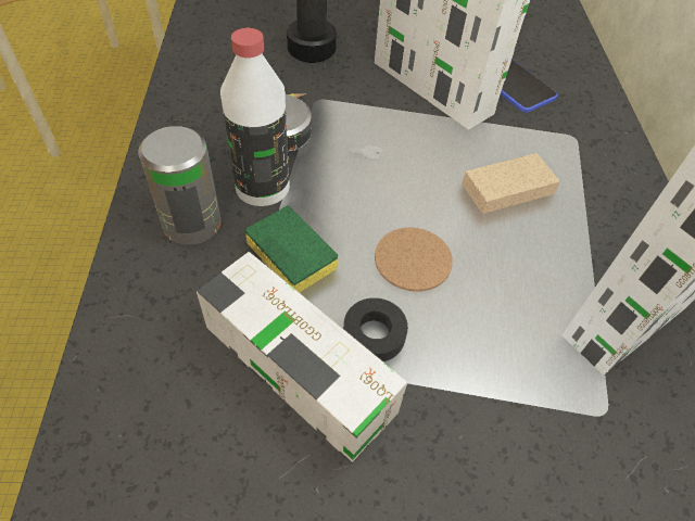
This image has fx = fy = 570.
Operator: From where the camera is, is the bottle @ x=255, y=123 the more distant one compared to the box @ x=509, y=182? True or false?
Robot: False
Operator: Depth check: which is nearer the camera, point x=15, y=236 or the can @ x=181, y=183?
Robot: The can @ x=181, y=183 is the nearer one.
Operator: What depth does the camera see point x=211, y=236 at? Round it.
Robot: Point x=211, y=236 sits about 65 cm away.
Operator: What depth would a depth sensor at the camera report for point x=449, y=121? Round it.
Robot: Close to 80 cm.
Operator: Give me the range from the camera to point x=358, y=383. Round it.
Robot: Roughly 48 cm.
Operator: Camera-to-point x=91, y=144 range? Round it.
Robot: Maybe 163 cm.
